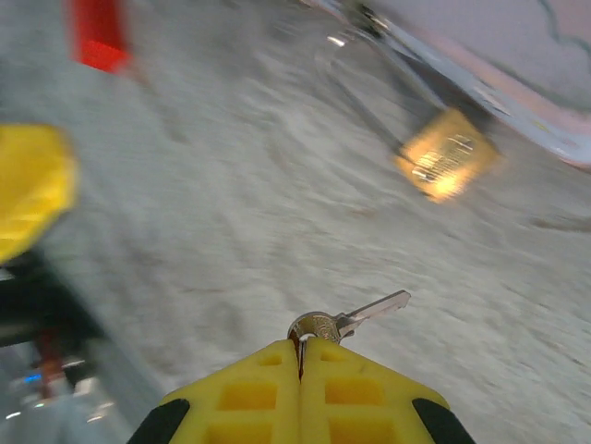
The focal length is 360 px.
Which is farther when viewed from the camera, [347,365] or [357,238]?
[357,238]

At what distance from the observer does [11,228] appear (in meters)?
0.14

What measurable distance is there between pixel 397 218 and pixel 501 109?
0.06 meters

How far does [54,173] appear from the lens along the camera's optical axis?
0.14m

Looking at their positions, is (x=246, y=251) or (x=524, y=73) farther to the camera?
(x=246, y=251)

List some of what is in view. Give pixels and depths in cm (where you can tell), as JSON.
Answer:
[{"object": "padlock", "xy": [445, 166], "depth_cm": 13.1}, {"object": "key", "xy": [350, 319]}]

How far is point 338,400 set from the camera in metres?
0.07

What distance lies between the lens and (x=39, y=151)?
13.5cm

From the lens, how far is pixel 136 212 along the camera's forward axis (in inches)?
11.00

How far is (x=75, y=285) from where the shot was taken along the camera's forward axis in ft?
1.11

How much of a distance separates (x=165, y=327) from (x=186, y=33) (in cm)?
20.6

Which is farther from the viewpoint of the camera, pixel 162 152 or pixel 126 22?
pixel 126 22

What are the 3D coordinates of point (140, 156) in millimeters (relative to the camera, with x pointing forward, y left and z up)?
(277, 120, 51)

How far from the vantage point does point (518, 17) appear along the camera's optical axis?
13.2cm

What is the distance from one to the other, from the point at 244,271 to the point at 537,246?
145 mm

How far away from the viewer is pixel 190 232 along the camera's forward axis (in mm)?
241

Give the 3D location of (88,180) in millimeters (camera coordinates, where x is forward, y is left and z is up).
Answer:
(327, 191, 38)
